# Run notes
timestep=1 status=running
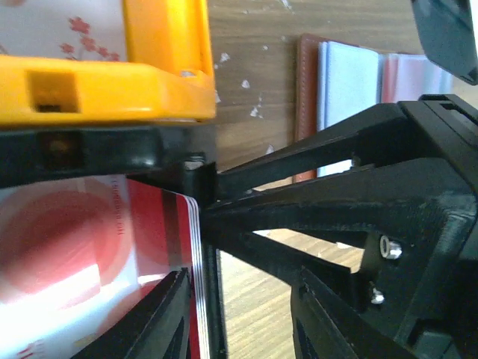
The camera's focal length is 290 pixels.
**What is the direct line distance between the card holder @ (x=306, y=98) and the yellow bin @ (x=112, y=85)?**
146 mm

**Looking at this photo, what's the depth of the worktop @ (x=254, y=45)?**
160 mm

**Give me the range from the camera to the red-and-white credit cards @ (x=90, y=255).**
118 mm

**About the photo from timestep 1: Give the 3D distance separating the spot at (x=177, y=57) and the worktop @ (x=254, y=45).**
77 mm

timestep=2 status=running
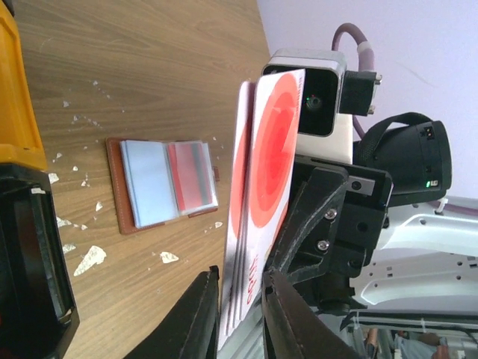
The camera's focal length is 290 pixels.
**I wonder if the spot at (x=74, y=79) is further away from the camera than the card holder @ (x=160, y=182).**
Nope

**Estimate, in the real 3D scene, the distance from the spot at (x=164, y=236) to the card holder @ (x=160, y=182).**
65 mm

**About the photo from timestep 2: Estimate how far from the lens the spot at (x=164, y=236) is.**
352 mm

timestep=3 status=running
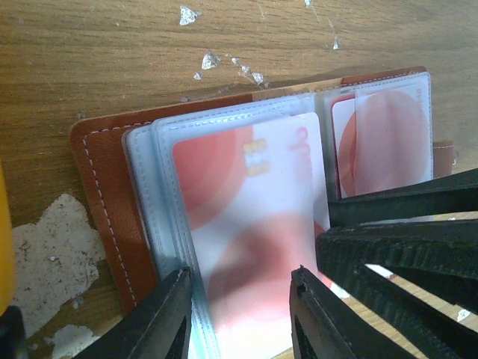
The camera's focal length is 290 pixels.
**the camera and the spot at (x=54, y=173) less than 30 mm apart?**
Nope

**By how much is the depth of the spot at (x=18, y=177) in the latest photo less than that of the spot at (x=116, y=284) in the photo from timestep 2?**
211 mm

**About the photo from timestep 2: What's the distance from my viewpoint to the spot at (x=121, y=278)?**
295 mm

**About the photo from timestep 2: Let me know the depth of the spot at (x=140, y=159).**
329 mm

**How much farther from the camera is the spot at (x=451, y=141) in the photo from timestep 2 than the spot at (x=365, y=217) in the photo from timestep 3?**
521 mm

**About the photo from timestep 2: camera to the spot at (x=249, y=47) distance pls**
656 mm

